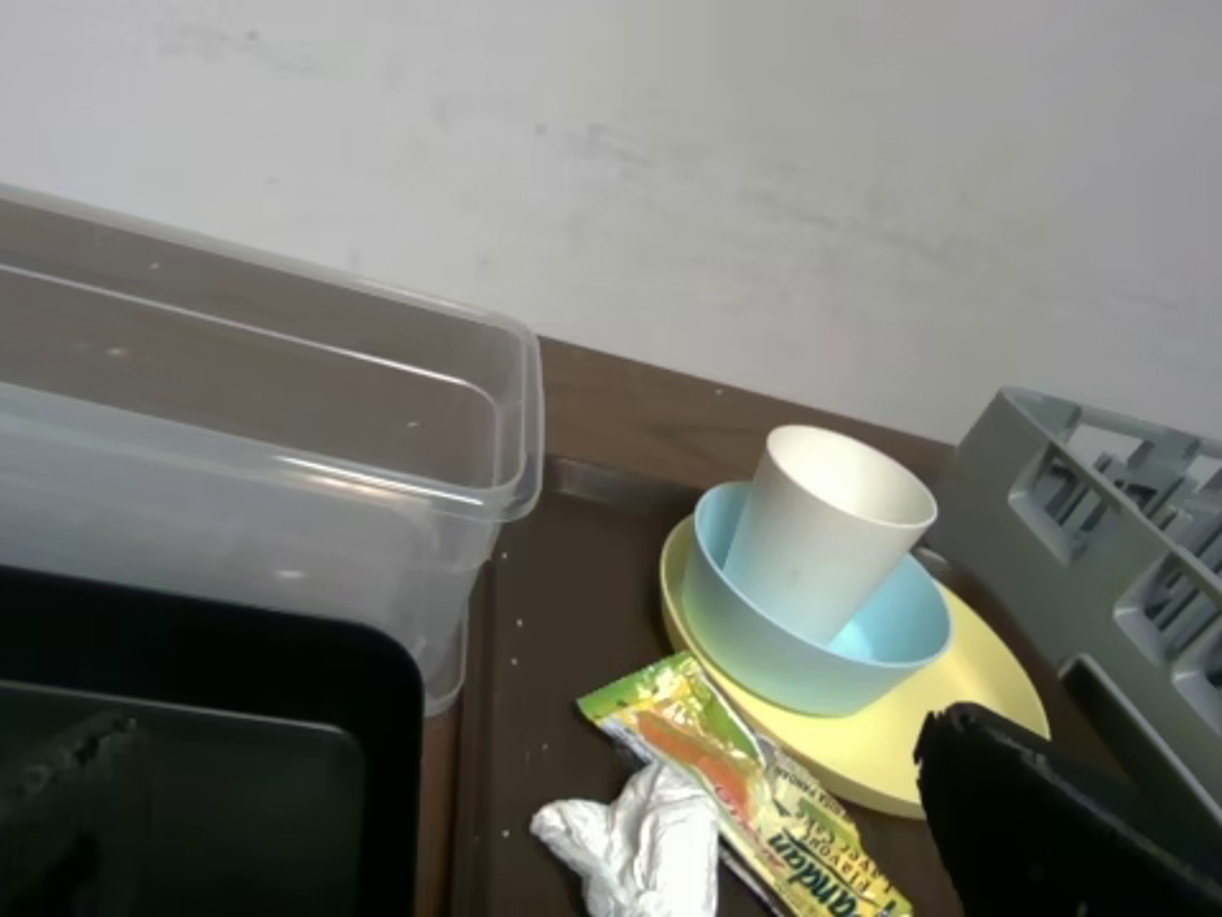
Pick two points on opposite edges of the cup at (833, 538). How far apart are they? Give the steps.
Real span ~ 6.7 cm
Edge pixels: (756, 475), (884, 580)
Apparent span = sqrt((884 - 756)**2 + (580 - 475)**2) = 166 px
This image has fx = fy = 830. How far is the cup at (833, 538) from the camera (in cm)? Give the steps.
Depth = focal length * real span / apparent span = 830 * 6.7 / 166 = 33.5 cm
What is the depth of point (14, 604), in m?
0.247
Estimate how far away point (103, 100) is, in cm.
51.9
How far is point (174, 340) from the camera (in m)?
0.350
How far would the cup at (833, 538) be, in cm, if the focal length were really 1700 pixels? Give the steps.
Depth = focal length * real span / apparent span = 1700 * 6.7 / 166 = 68.6 cm
